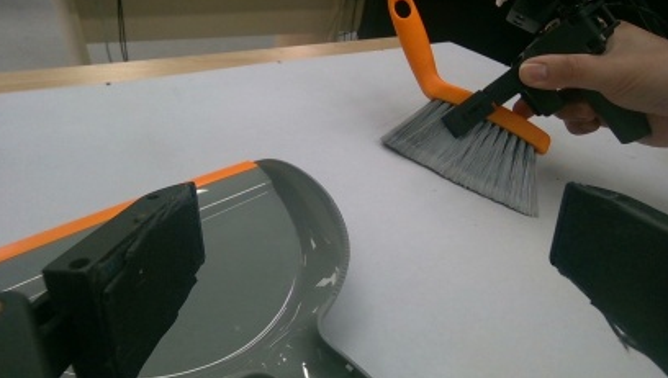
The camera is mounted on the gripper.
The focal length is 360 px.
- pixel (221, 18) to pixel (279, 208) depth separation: 1225 mm.
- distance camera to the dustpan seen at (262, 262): 207 mm.
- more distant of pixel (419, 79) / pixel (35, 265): Pixel (419, 79).
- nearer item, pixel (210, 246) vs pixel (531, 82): Pixel (210, 246).
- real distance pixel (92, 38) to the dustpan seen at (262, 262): 1471 mm.
